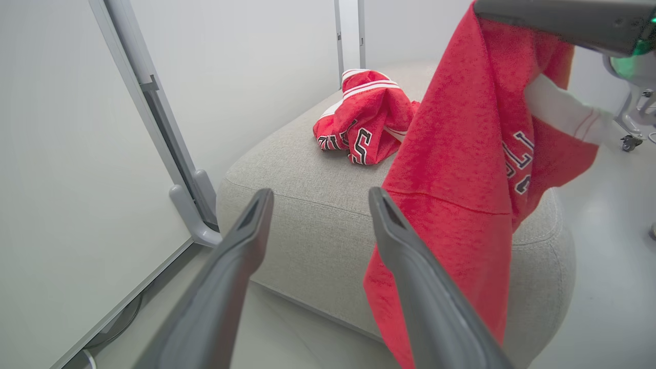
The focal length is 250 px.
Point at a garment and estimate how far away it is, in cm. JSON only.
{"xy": [361, 127], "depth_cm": 35.9}
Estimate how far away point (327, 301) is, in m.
0.414
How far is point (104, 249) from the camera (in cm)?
51.4
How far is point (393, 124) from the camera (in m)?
0.353
